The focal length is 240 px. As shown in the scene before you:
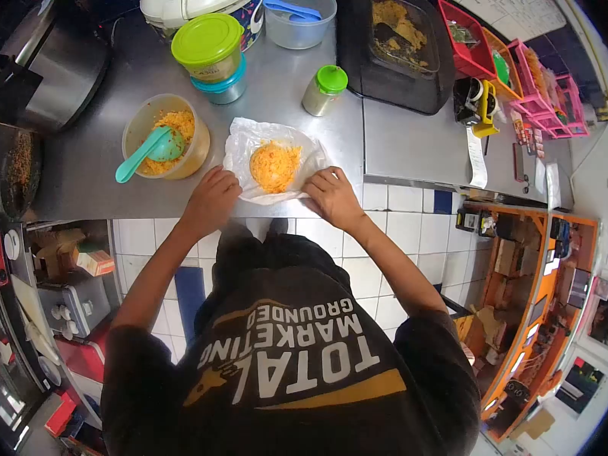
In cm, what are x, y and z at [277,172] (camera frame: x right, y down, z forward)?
(-5.3, -11.5, 47.2)

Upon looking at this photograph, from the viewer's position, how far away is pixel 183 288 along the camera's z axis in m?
1.23

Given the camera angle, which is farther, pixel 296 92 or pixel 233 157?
pixel 296 92

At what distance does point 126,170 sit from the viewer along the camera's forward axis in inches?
12.26

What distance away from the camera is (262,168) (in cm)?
46.3

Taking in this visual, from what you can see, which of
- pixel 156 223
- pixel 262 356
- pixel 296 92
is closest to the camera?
pixel 262 356

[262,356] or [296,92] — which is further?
[296,92]

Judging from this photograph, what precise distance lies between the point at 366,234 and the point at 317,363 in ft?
0.90

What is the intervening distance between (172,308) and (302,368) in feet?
4.31

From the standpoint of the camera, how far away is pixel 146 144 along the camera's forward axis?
34.4cm

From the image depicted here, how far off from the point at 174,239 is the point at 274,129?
0.30m

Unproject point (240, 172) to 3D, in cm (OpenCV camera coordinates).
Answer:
(-13.5, -12.0, 48.2)

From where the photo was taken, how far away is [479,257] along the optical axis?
142.2 centimetres

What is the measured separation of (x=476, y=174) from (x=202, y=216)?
75.5 cm

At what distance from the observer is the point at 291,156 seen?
0.50 m

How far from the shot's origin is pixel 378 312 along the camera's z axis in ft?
4.79

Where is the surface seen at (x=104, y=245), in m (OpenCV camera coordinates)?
(-1.114, 0.098, 0.957)

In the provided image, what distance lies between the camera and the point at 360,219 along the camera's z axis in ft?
1.47

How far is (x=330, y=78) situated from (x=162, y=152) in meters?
0.36

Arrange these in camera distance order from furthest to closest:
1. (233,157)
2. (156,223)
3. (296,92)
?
1. (156,223)
2. (296,92)
3. (233,157)

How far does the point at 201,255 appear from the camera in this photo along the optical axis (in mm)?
1222

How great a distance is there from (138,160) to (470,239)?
1.99 m

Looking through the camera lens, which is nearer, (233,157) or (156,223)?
(233,157)
